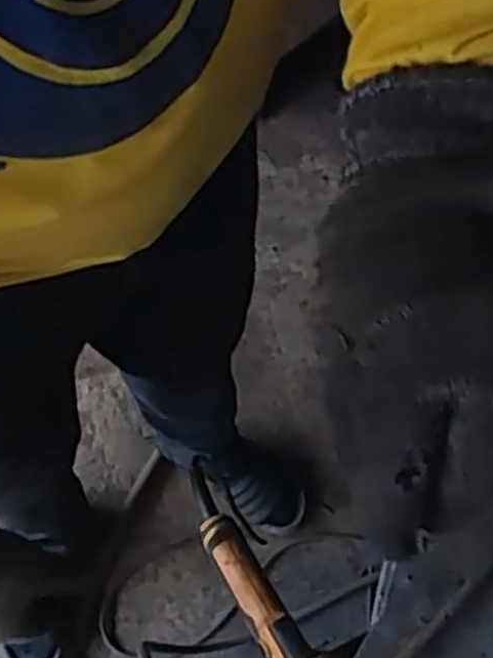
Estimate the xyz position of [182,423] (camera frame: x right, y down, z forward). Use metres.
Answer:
(-0.079, 0.121, 0.999)

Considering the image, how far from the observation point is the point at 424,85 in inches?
11.97

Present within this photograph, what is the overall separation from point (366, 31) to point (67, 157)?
4.78 inches

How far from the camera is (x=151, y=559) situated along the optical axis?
1.141 meters

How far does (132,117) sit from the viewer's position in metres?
0.304

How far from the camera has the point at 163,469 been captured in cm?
119.5

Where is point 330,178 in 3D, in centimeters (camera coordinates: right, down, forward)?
(14.8, -25.7, 151.7)

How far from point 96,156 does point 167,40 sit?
48 mm

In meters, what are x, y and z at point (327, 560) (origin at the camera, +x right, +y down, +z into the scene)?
(0.118, 0.343, 1.163)

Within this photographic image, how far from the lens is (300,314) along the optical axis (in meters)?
1.369

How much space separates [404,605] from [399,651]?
0.019 m

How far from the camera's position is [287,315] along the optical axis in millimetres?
1360

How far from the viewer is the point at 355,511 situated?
4.025ft

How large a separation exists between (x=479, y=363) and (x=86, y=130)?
6.18 inches

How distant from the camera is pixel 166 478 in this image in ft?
3.902

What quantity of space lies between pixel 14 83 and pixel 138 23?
0.046 meters

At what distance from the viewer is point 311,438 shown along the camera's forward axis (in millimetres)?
1274
